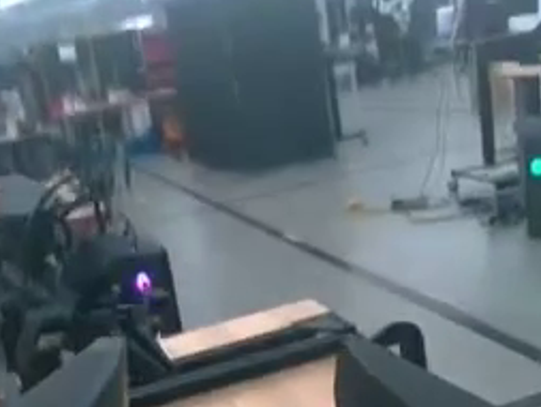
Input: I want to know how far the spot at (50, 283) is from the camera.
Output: Maybe 64 centimeters.
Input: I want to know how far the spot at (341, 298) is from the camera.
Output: Maybe 351 centimeters.
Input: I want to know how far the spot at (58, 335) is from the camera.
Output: Maybe 59 centimeters.
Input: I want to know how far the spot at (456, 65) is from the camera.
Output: Maybe 554 centimeters.
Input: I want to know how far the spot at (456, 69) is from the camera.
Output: Maybe 555 centimeters.
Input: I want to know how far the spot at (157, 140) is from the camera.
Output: Maybe 521 centimeters.
